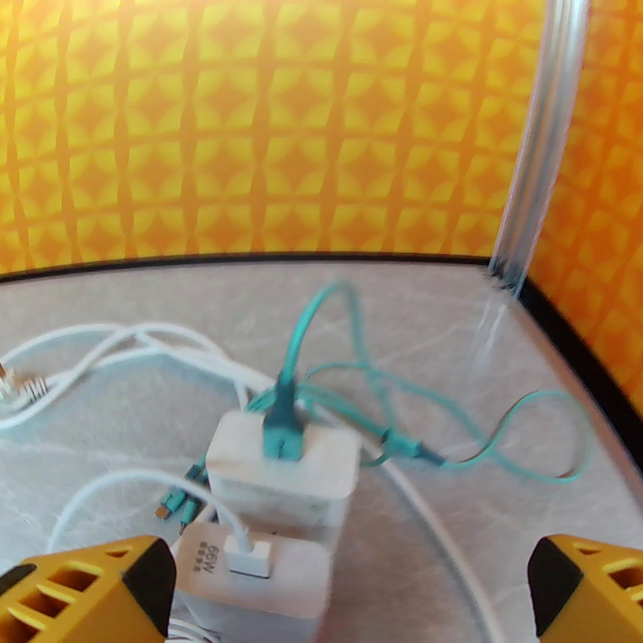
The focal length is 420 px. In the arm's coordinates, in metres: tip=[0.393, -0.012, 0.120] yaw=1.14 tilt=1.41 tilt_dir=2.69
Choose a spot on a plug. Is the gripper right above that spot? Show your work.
Plug: pixel (280, 433)
Spot straight below the gripper: (334, 597)
Gap right in the picture ~ -0.020 m
Gap up in the picture ~ 0.050 m
Picture right, in the arm's axes = (cos(yaw), sin(yaw)) = (cos(1.14), sin(1.14)) = (0.418, 0.909)
Picture up, in the arm's axes = (-sin(yaw), cos(yaw)) = (-0.909, 0.418)
Move = gap right * picture right + gap up * picture up = -0.020 * (0.418, 0.909) + 0.050 * (-0.909, 0.418) = (-0.054, 0.003) m
New position = tip + move = (0.393, -0.012) + (-0.054, 0.003) = (0.339, -0.009) m
Distance to move = sqrt((-0.054)**2 + 0.003**2) = 0.054 m
Lined up (within 0.02 m)? 0.054 >= 0.02, so no
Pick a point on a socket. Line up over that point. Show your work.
Socket: pixel (313, 483)
Spot straight below the gripper: (334, 597)
Gap right in the picture ~ -0.008 m
Gap up in the picture ~ 0.041 m
Picture right, in the arm's axes = (cos(yaw), sin(yaw)) = (cos(1.14), sin(1.14)) = (0.418, 0.909)
Picture up, in the arm's axes = (-sin(yaw), cos(yaw)) = (-0.909, 0.418)
Move = gap right * picture right + gap up * picture up = -0.008 * (0.418, 0.909) + 0.041 * (-0.909, 0.418) = (-0.041, 0.010) m
New position = tip + move = (0.393, -0.012) + (-0.041, 0.010) = (0.352, -0.002) m
Distance to move = sqrt((-0.041)**2 + 0.010**2) = 0.042 m
Lined up to begin with (within 0.02 m)? 0.042 >= 0.02, so no
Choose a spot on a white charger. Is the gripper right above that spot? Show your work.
White charger: pixel (288, 596)
Spot straight below the gripper: (334, 597)
Gap right in the picture ~ -0.014 m
Gap up in the picture ~ -0.001 m
Picture right, in the arm's axes = (cos(yaw), sin(yaw)) = (cos(1.14), sin(1.14)) = (0.418, 0.909)
Picture up, in the arm's axes = (-sin(yaw), cos(yaw)) = (-0.909, 0.418)
Move = gap right * picture right + gap up * picture up = -0.014 * (0.418, 0.909) + (-0.001) * (-0.909, 0.418) = (-0.005, -0.013) m
New position = tip + move = (0.393, -0.012) + (-0.005, -0.013) = (0.388, -0.025) m
Distance to move = sqrt((-0.005)**2 + (-0.013)**2) = 0.014 m
Lined up (within 0.02 m)? 0.014 < 0.02, so yes
